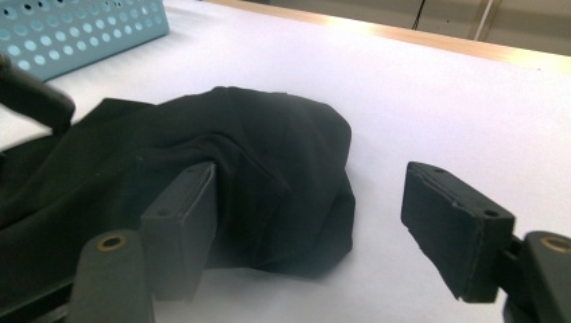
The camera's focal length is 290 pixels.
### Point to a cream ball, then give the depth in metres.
This image doesn't seem to have a cream ball in it.

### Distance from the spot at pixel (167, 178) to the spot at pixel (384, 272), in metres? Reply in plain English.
Taking depth into account, the spot at pixel (384, 272) and the spot at pixel (167, 178) are 0.115 m apart.

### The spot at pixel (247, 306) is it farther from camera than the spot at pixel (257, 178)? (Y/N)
Y

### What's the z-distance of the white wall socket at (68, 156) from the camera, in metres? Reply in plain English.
I don't see any white wall socket in this image.

